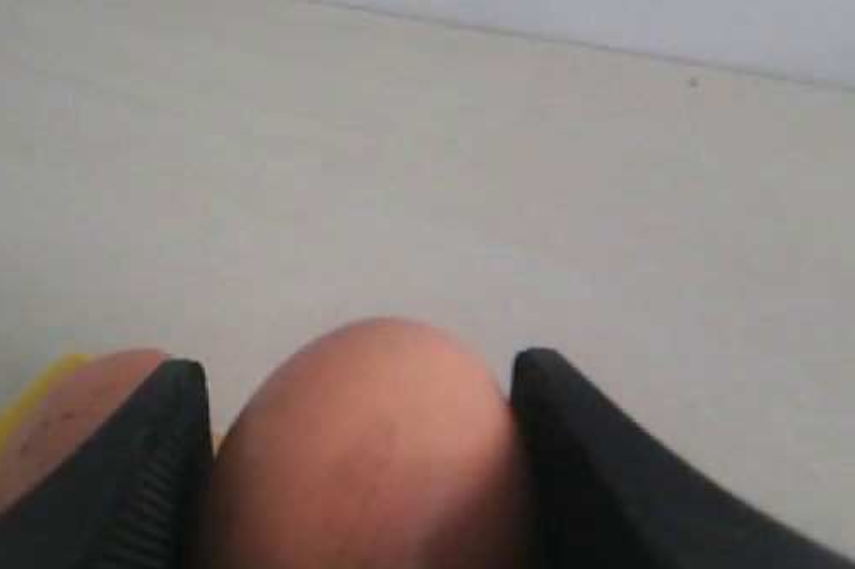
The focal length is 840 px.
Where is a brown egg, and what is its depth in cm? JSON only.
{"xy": [370, 499], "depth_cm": 8.9}
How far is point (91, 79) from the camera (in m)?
0.419
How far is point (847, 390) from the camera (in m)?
0.228
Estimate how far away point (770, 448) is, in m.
0.221
